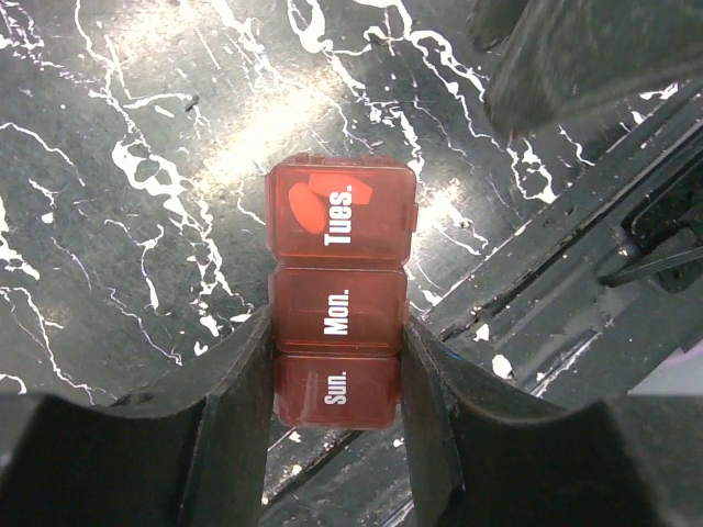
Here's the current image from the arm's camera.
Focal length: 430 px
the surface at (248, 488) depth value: 0.09 m
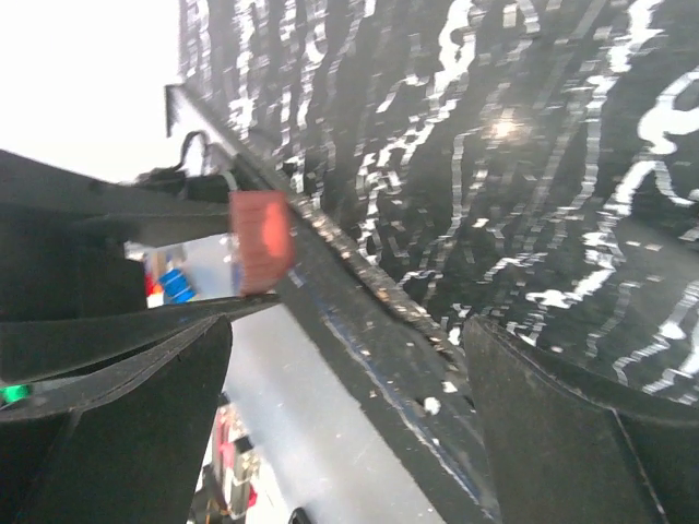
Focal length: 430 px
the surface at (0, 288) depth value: 0.16 m
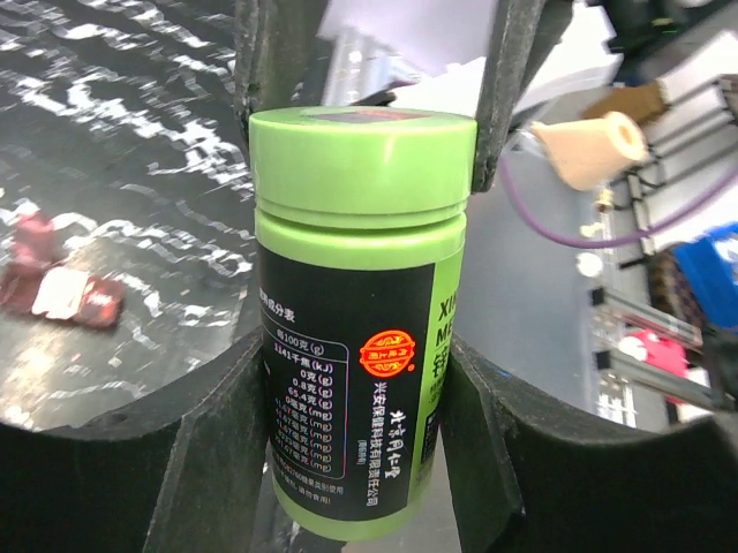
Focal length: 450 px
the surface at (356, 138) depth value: 0.08 m
